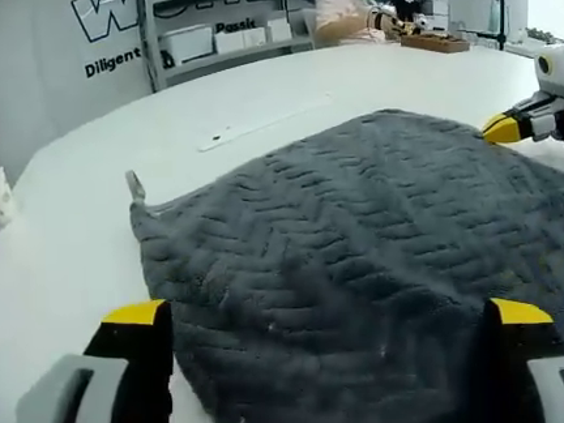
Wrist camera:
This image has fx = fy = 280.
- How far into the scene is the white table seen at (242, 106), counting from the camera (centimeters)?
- 48.3 cm
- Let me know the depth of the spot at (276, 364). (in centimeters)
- 11.9 cm
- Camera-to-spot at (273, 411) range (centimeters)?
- 9.9 cm
